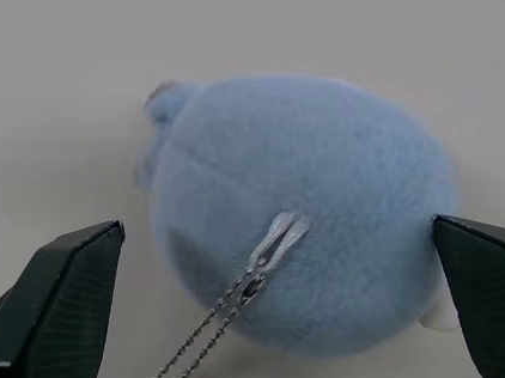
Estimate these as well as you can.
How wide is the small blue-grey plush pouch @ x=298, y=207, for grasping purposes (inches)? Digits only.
2.5
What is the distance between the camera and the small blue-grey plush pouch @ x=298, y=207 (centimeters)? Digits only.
9.7
